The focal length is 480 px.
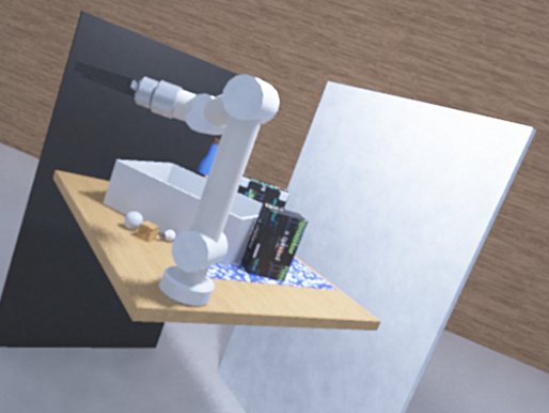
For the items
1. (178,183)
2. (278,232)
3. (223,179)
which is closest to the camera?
(223,179)

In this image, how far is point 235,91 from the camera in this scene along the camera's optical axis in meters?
0.796

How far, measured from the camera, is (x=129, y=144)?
1.652 meters

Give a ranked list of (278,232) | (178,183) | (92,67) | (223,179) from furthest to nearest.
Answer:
(178,183)
(278,232)
(92,67)
(223,179)

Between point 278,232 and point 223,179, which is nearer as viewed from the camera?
point 223,179

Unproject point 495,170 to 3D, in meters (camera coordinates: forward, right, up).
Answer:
(1.257, 0.560, 0.091)

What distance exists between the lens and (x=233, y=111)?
799 mm

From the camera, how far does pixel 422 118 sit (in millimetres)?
1455

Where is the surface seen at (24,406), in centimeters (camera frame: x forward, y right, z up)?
(144.8, -76.5, -60.9)

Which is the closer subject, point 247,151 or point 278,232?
point 247,151

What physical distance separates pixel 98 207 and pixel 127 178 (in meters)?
0.103

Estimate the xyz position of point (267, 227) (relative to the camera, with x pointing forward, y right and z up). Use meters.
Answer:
(1.105, -0.016, -0.048)

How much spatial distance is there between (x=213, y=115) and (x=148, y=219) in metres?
0.398

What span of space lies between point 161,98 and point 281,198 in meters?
0.583

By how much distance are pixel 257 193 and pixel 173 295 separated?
0.619 meters

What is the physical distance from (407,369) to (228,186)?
835 mm

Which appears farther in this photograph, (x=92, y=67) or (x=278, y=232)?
(x=278, y=232)

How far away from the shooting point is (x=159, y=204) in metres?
1.169

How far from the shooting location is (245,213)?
1367 millimetres

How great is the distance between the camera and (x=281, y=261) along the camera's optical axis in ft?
3.745

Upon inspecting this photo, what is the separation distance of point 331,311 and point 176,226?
41.4 centimetres

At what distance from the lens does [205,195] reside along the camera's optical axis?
2.759 ft

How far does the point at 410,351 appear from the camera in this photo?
4.443 feet
